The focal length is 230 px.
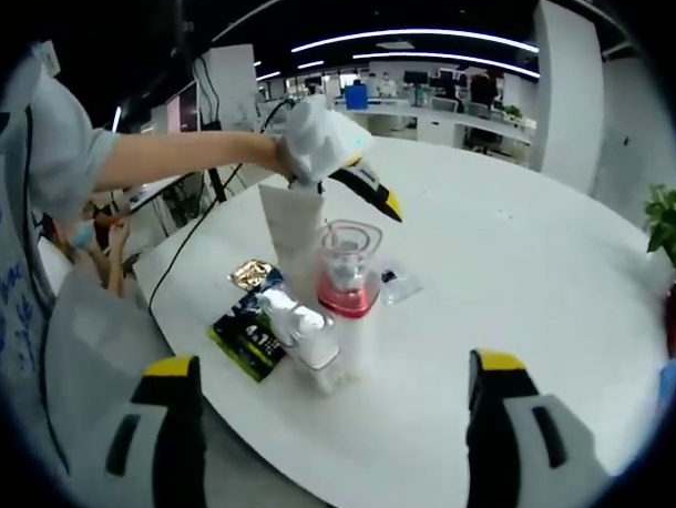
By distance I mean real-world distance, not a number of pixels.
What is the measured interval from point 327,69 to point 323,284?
580.7 cm

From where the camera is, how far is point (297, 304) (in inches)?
6.14

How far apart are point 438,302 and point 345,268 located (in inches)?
7.96

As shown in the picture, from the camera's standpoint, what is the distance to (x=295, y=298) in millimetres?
163

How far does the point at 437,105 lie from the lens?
2601 mm

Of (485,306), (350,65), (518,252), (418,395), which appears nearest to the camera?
(418,395)

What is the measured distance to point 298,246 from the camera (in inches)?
6.24

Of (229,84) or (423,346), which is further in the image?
(229,84)

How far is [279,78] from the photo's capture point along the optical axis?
4.227 meters

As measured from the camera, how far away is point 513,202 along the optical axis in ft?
1.565

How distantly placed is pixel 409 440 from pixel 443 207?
0.446 metres

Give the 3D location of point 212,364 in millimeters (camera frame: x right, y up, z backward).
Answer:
(-154, -136, -233)

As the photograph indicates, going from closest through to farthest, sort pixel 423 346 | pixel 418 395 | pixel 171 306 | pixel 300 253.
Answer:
1. pixel 300 253
2. pixel 418 395
3. pixel 423 346
4. pixel 171 306

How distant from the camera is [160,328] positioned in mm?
274

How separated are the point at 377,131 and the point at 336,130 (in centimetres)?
312.0

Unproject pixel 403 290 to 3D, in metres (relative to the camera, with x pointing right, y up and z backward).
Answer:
(0.090, -0.049, -0.306)

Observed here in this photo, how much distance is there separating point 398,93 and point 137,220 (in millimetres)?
4972

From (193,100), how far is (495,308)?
81.0 centimetres

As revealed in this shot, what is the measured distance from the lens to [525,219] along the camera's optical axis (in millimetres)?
417

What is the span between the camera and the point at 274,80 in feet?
13.893

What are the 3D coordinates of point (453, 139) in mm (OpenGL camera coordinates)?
(1134, 1116, -1874)

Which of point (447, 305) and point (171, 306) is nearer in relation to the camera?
point (447, 305)

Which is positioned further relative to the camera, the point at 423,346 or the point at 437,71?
the point at 437,71
